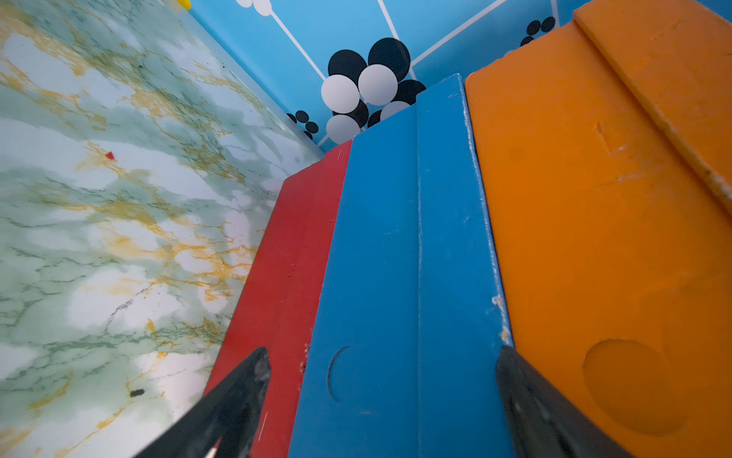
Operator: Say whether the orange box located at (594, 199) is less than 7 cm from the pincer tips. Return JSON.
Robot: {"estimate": false}
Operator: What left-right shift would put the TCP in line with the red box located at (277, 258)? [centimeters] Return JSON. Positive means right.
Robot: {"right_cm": -10.1}
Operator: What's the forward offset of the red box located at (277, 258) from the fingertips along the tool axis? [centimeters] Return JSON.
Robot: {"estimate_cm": 14.9}
